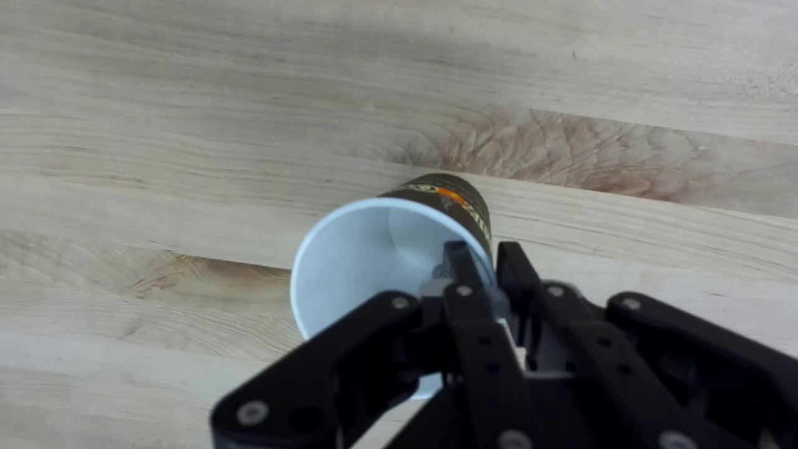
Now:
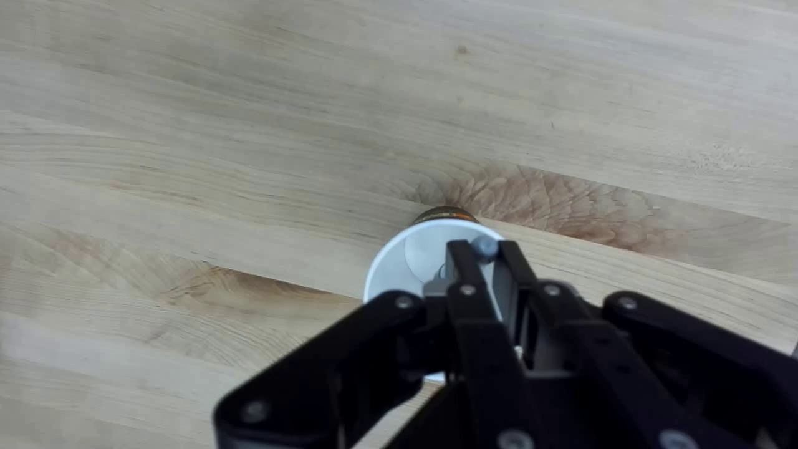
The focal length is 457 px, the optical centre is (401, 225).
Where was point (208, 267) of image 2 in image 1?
[173, 256]
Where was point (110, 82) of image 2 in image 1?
[0, 42]
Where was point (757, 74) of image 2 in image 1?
out of view
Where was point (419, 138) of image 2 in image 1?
[403, 85]
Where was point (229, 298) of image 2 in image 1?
[203, 287]
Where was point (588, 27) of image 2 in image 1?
out of view
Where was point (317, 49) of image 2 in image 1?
out of view
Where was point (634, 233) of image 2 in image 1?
[673, 181]
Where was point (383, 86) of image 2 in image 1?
[351, 20]
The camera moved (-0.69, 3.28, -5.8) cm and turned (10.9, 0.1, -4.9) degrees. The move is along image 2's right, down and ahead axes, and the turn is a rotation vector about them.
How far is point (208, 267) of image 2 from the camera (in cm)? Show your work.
In image 1: (173, 256)
Lens distortion: small
Corrected for the turn = (173, 256) rotated by (-10.9, -0.1, 4.9) degrees = (160, 325)
Disparity in y = 325 - 267 = 58 px
Pixels from centre = 325 - 225 = 100 px
Depth = (focal length * move down - pixels from centre * move ahead) / disparity = (457 * 3.28 - 100 * (-5.8)) / 58 = (1498.96 - (-580)) / 58 = 2078.96 / 58 = 35.8 cm
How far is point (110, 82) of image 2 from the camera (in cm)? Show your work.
In image 1: (0, 42)
Lens distortion: small
Corrected for the turn = (0, 42) rotated by (-10.9, -0.1, 4.9) degrees = (36, 106)
Disparity in x = 36 - 110 = -74 px
Pixels from centre = 36 - 401 = -365 px
Depth = (focal length * move right - pixels from centre * move ahead) / disparity = (457 * (-0.69) - (-365) * (-5.8)) / (-74) = (-315.33 - 2117) / (-74) = -2432.33 / (-74) = 32.9 cm
